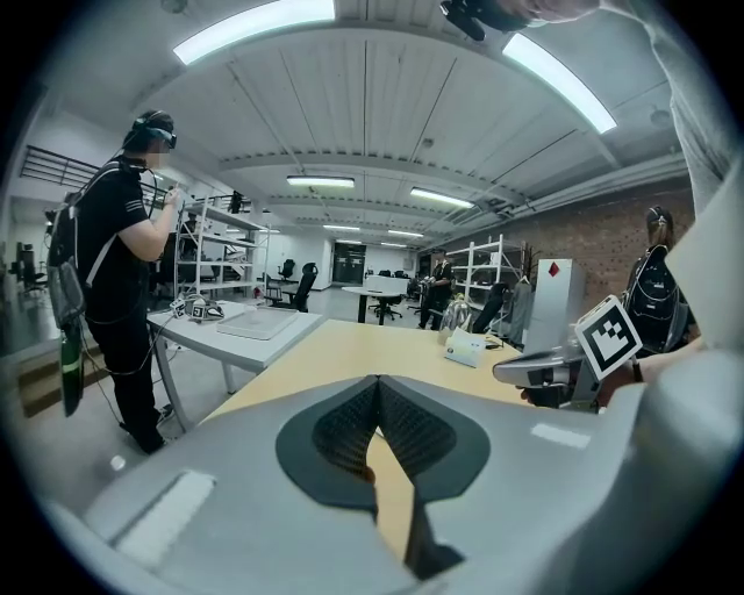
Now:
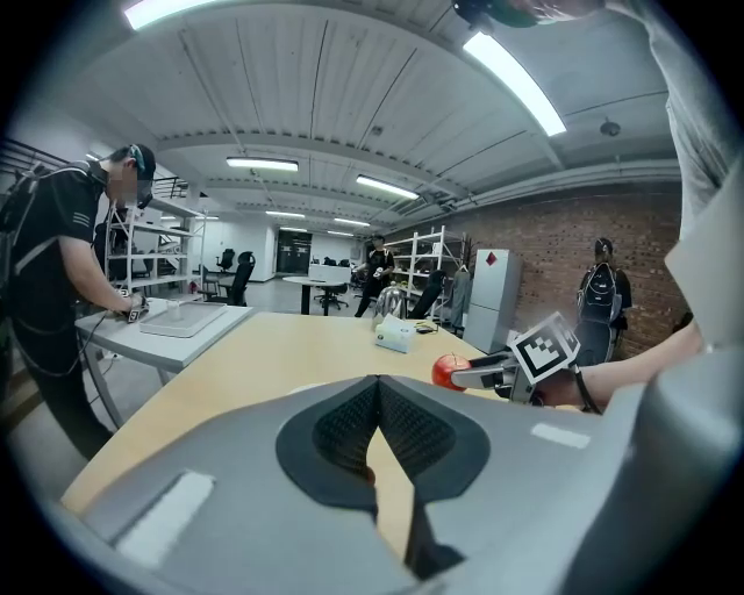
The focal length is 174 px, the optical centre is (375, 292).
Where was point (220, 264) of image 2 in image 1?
[281, 273]
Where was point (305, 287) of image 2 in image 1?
[362, 297]
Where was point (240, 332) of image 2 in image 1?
[314, 338]
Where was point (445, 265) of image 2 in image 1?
[505, 276]
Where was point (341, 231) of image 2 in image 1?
[394, 243]
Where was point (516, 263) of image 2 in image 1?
[580, 273]
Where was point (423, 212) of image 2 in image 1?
[479, 220]
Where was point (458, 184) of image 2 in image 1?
[513, 190]
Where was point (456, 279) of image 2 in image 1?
[516, 291]
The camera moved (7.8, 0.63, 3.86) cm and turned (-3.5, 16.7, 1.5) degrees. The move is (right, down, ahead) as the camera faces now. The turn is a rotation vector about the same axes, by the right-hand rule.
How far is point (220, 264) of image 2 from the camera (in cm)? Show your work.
Same point in image 1: (281, 273)
Lens distortion: too large to triangulate
Depth by eye ≈ 435.9 cm
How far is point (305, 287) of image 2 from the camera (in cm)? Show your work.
Same point in image 1: (362, 297)
Lens distortion: small
With the camera's turn undone = (362, 297) rotated by (3.5, -16.7, -1.5) degrees = (308, 287)
Parallax in x = 308 − 305 = 3 px, too small to triangulate
Depth by eye ≈ 257.8 cm
